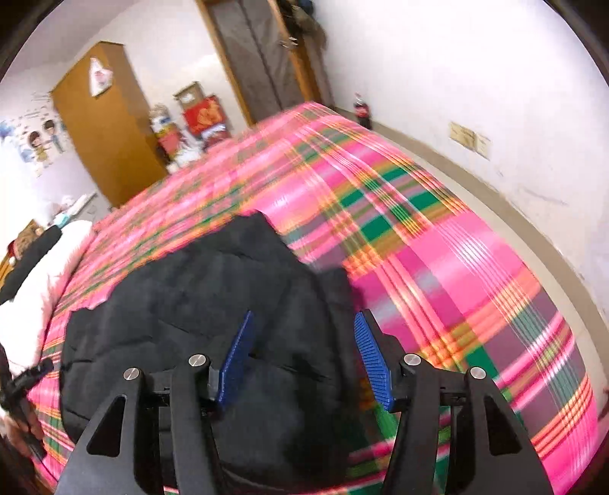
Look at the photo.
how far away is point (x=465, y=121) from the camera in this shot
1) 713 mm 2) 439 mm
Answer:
1
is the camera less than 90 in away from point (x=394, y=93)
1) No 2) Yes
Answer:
2
